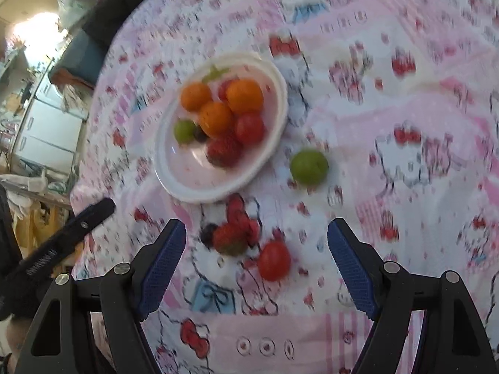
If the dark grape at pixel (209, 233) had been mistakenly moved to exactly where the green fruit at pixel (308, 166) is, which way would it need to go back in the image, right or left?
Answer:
Left.
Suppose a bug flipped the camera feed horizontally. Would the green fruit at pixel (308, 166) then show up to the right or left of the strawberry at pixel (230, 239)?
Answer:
Left.
